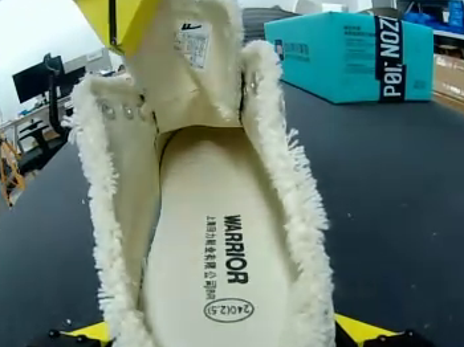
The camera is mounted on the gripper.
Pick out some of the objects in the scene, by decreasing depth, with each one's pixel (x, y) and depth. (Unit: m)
black computer monitor: [66, 82]; 2.628 m
black computer monitor: [32, 82]; 2.269 m
teal cardboard box: [337, 57]; 0.334 m

